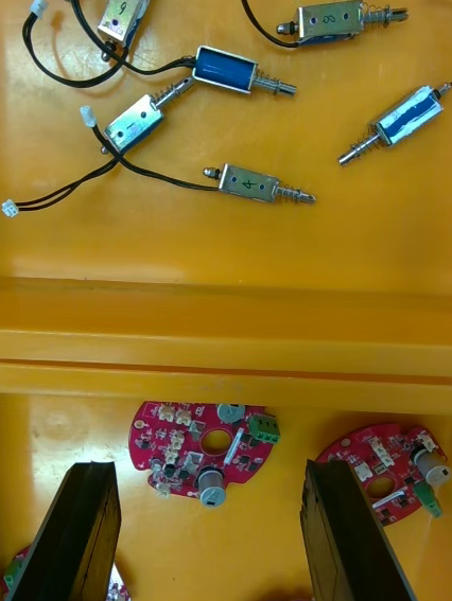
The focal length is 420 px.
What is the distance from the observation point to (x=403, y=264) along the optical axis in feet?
0.79

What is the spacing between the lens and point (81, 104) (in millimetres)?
212

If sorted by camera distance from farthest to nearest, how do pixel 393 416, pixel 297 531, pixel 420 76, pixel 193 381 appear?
pixel 297 531, pixel 393 416, pixel 420 76, pixel 193 381

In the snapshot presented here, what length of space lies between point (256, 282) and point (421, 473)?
0.15 m

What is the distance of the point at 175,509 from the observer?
290 millimetres

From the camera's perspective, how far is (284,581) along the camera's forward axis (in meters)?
0.31

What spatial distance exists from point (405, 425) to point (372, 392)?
0.09 m

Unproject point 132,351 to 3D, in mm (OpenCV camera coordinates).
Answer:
(-42, 22, 185)

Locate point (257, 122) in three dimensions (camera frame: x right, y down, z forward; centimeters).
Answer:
(1.7, -9.4, 21.6)

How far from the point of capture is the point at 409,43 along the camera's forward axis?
205mm

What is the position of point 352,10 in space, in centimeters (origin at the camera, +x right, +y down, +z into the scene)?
(5.9, -13.5, 18.6)

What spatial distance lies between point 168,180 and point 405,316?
14.6 cm

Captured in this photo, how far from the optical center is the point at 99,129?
0.21 m

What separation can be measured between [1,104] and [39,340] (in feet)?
0.43

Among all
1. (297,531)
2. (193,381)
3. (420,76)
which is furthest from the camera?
(297,531)

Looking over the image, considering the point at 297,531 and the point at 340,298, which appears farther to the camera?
the point at 297,531

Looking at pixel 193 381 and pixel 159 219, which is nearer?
pixel 193 381

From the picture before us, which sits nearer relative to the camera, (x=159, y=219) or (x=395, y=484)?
(x=159, y=219)

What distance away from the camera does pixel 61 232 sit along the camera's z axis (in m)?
0.23

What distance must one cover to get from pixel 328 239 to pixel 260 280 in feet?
0.15

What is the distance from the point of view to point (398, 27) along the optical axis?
20.3 cm

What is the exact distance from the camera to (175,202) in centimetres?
22.8

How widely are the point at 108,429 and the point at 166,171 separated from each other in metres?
0.17
